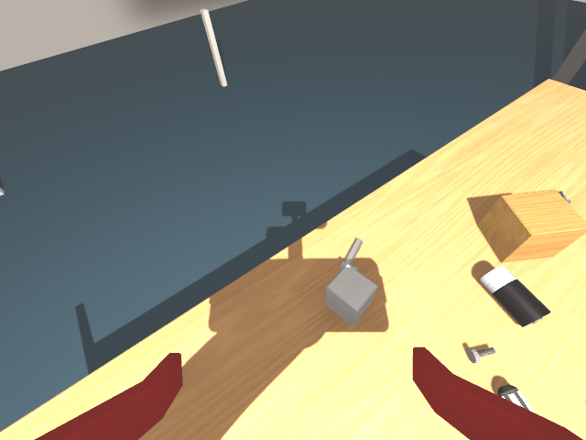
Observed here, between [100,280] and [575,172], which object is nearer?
[575,172]

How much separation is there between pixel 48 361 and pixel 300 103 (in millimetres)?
2085

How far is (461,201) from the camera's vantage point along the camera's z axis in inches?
13.47

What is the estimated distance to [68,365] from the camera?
42.34 inches

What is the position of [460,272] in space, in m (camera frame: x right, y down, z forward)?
(0.175, 0.055, 0.285)

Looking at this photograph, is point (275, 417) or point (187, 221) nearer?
point (275, 417)

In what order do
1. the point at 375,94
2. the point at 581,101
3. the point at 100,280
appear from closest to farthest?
1. the point at 581,101
2. the point at 100,280
3. the point at 375,94

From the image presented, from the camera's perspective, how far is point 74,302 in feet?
4.053

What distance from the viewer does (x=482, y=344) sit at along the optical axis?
24.3cm

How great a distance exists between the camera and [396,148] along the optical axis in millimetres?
1730

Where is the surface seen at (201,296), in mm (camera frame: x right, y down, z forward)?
(-405, 340, 1212)

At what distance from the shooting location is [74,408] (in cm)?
23.5

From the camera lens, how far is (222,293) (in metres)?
0.289

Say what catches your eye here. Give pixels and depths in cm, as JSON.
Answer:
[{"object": "hex key", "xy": [352, 254], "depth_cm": 29.8}, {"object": "battery", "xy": [514, 296], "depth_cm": 24.4}, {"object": "block", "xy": [350, 294], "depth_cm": 23.4}, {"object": "bolt", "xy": [478, 354], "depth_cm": 22.8}]

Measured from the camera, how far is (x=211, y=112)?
214.0 centimetres

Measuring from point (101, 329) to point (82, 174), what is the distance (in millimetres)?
1137

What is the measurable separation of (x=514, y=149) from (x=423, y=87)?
6.937 feet

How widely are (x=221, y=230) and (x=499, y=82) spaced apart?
2382 millimetres
